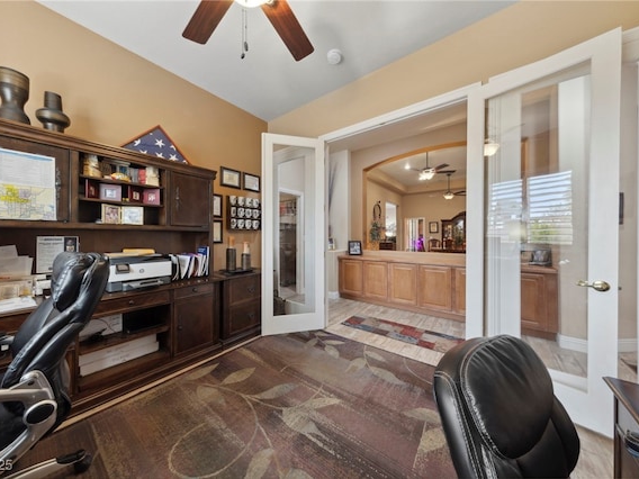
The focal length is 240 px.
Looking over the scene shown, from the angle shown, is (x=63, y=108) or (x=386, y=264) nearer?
(x=63, y=108)

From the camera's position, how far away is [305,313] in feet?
9.86

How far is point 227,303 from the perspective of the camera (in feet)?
8.16

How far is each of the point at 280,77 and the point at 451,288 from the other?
356 centimetres

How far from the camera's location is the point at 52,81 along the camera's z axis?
180cm

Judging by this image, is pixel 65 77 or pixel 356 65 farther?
pixel 356 65

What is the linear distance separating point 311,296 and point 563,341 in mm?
2310

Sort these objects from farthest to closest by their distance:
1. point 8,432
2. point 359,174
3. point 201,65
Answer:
point 359,174, point 201,65, point 8,432

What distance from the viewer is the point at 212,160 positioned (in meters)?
2.90

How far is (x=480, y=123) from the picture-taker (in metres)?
1.94

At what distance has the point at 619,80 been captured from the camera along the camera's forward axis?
143 centimetres

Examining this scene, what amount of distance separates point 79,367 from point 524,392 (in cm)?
245

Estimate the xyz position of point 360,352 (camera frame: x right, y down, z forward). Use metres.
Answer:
(0.41, 1.17, 2.45)

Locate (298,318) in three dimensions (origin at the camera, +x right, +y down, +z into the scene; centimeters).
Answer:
(-28, 100, 294)

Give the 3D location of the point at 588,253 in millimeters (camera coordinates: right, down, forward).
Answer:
(1664, 89, 1547)

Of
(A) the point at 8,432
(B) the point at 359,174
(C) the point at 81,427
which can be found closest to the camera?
(A) the point at 8,432

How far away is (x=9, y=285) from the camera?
1.48 meters

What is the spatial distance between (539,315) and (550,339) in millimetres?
190

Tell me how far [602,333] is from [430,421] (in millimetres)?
1141

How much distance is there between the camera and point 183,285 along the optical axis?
208cm

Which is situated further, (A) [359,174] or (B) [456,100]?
(A) [359,174]

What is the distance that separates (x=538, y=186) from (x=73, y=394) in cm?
363

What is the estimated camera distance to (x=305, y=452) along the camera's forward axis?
1.32m
